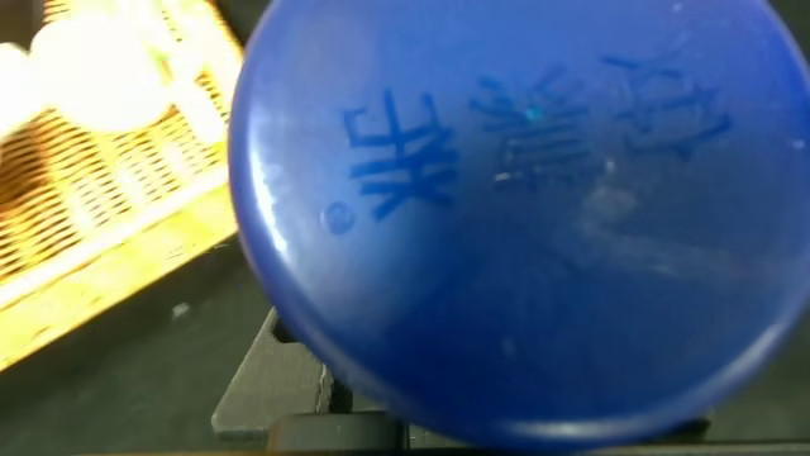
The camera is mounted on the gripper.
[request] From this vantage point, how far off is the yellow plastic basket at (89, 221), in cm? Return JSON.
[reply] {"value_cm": 23.3}
